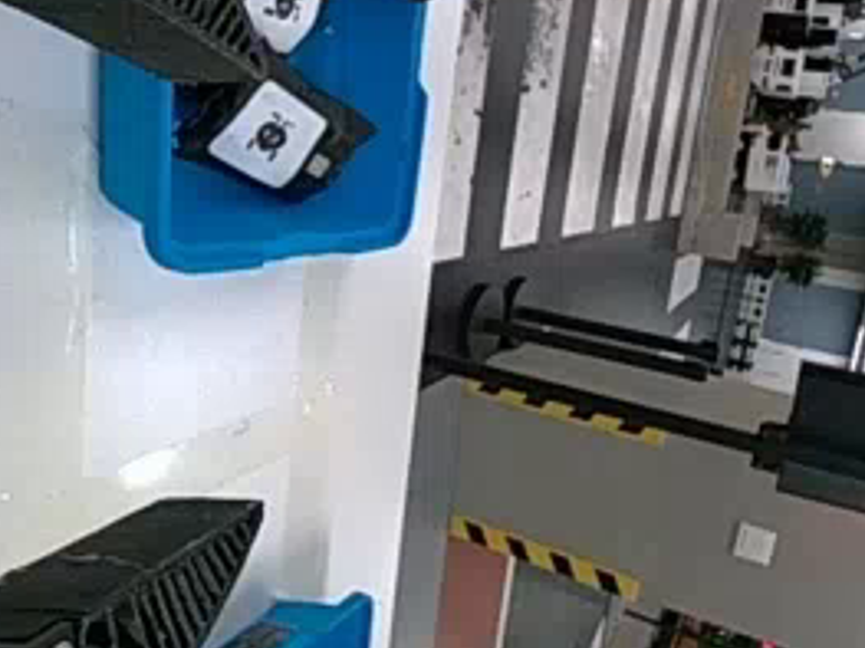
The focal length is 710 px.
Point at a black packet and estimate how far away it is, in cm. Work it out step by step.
Location: (268, 129)
Edges: (247, 179), (291, 69)
Size in the image = sqrt((291 - 247)**2 + (179 - 69)**2) = 118 px
Physical size ~ 7.5 cm
Depth = focal length * physical size / size in the image = 710 * 7.5 / 118 = 45.1 cm
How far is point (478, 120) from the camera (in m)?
2.454
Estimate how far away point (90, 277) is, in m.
0.393
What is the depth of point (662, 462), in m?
2.557
